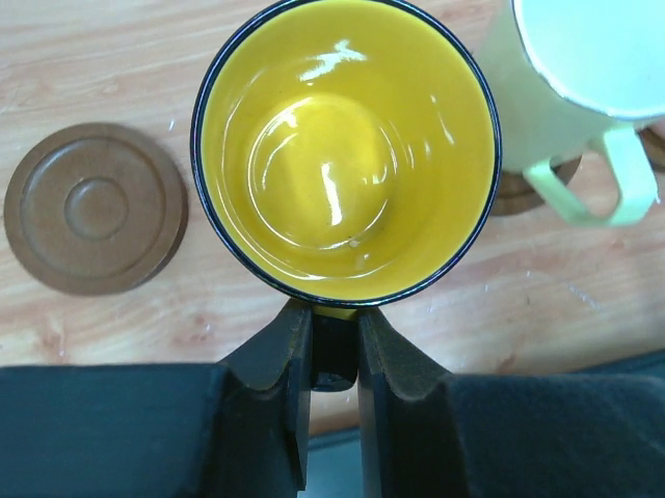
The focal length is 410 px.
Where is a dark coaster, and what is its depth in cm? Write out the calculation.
Pixel: (96, 201)
Edge pixels: (96, 123), (96, 294)
Span in pixels = 294 - 123 = 171 px
Actual span ≈ 10.7 cm
Distance from the camera = focal length * actual span / span in pixels = 410 * 10.7 / 171 = 25.7 cm
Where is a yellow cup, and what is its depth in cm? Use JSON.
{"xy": [347, 142], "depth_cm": 14.2}
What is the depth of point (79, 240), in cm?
24.9
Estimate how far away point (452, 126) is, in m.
0.128
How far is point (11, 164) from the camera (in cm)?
26.0
